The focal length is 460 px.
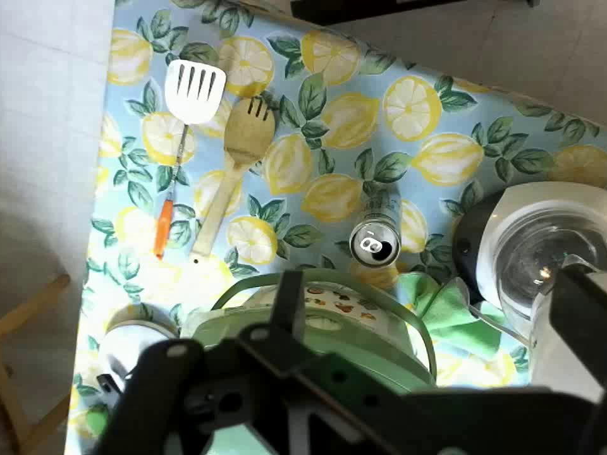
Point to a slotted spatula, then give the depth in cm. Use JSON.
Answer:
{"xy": [193, 94], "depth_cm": 61.8}

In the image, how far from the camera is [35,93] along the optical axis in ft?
5.22

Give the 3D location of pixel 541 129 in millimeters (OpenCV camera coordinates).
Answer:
(294, -122, 553)

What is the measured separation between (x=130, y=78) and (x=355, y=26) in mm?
776

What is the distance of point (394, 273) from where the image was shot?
25.48 inches

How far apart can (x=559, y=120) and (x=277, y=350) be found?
22.23 inches

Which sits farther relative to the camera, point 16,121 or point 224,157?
point 16,121

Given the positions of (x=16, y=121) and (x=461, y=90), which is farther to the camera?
(x=16, y=121)

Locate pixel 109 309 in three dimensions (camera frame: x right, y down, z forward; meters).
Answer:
(-0.315, 0.135, 0.791)

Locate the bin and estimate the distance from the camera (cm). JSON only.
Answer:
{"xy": [372, 354], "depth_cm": 46.7}

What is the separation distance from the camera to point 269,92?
611 millimetres

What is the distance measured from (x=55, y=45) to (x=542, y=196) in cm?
153.4

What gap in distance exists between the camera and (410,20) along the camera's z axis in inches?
47.54

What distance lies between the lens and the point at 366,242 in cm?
48.8

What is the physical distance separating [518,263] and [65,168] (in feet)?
5.15

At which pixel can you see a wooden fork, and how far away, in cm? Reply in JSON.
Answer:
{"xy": [250, 133], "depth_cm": 62.7}

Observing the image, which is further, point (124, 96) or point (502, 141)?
point (124, 96)

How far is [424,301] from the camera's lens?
62.9 cm

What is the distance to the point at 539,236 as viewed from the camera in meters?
0.54

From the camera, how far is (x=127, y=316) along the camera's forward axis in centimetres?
78.8
